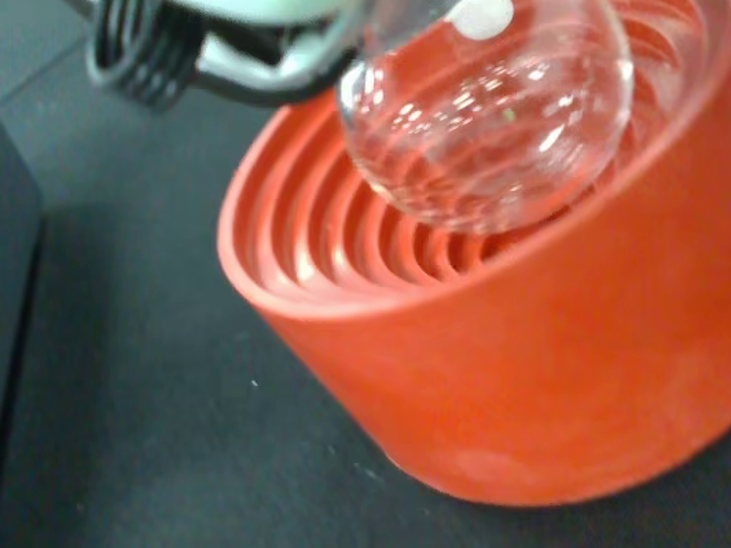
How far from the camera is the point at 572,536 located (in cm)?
13.7

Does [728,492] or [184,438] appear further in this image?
[184,438]

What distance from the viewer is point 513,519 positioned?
0.473 ft

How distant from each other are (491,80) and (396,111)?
0.052ft

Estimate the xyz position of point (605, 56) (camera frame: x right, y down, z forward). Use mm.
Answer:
(36, -33, 127)

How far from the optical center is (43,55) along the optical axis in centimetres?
48.5

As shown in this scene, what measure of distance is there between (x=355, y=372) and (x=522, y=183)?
3.9cm

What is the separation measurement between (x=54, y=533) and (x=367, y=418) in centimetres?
10.2

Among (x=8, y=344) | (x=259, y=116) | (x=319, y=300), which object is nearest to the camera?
(x=319, y=300)

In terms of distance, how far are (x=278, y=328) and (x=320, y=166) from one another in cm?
4.7

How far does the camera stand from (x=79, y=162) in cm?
35.1

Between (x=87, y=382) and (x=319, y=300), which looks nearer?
(x=319, y=300)

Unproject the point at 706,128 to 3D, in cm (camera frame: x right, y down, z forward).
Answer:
(4.4, -1.9, 11.0)

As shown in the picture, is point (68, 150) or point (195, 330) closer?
point (195, 330)

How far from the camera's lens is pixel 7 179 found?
311mm

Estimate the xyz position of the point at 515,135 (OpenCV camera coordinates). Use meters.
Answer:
(0.023, -0.022, 0.131)

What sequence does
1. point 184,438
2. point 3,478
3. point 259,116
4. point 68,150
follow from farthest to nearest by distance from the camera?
point 68,150
point 259,116
point 3,478
point 184,438

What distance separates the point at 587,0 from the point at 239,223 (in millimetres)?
71

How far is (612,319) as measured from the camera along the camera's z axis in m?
0.11

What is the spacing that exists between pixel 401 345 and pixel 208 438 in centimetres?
9.5

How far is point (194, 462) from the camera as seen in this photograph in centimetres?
19.4

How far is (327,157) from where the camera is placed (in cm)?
17.1

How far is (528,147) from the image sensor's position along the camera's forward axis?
13.1 centimetres
